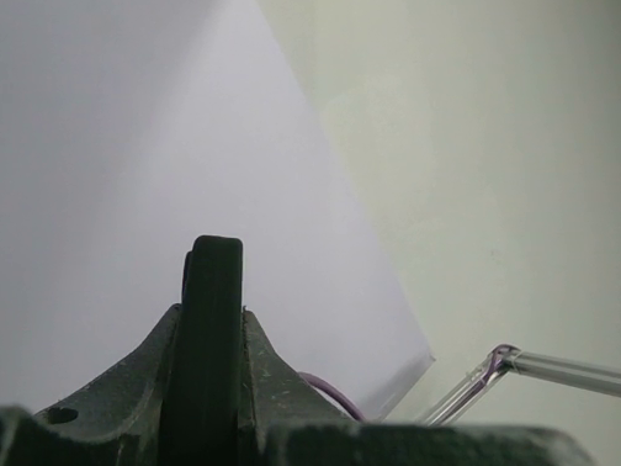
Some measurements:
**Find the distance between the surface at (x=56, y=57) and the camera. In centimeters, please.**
roughly 70.4 centimeters

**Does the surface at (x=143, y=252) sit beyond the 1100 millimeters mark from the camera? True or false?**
false

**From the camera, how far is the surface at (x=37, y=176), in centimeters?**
roughly 68.4 centimeters

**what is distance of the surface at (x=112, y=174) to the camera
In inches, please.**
roughly 28.8 inches

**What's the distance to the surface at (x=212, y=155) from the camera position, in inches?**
roughly 31.8 inches

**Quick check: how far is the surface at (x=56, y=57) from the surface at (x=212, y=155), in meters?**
roughly 0.259 meters

